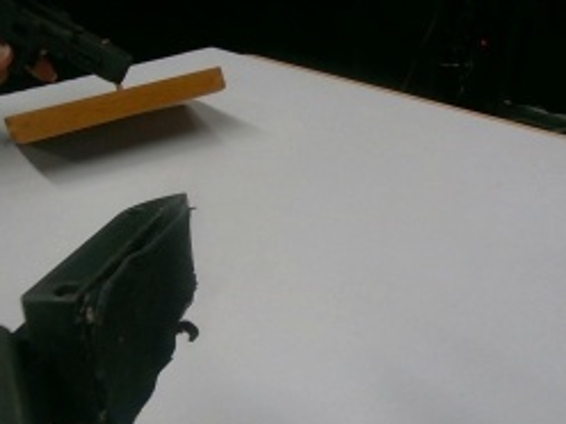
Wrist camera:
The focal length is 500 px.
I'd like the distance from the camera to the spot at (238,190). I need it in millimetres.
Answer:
about 387 mm
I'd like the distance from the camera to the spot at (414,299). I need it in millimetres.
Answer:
about 271 mm
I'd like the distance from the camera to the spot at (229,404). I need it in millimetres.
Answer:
about 223 mm
